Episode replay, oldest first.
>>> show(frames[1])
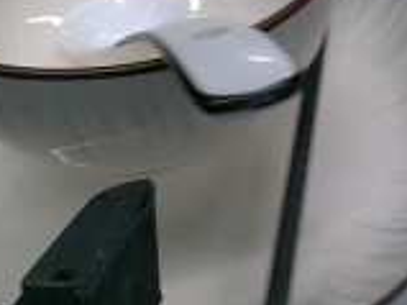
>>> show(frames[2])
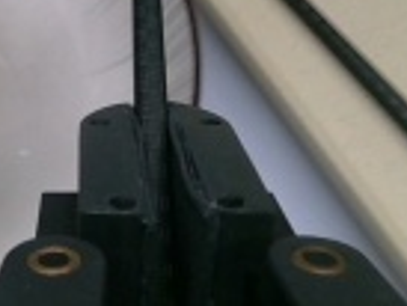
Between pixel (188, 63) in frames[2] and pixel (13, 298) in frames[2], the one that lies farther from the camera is pixel (188, 63) in frames[2].
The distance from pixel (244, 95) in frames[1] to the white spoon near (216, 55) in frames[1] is 12 mm.
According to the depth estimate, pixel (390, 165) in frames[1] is 166 mm from the camera.
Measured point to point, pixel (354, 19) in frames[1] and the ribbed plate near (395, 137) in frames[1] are 53 mm apart.
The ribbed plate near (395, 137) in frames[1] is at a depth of 171 mm.
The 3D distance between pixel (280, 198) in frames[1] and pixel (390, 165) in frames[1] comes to 35 mm.
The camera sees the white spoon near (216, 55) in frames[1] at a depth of 89 mm.
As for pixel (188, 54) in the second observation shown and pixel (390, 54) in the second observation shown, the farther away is pixel (390, 54) in the second observation shown.
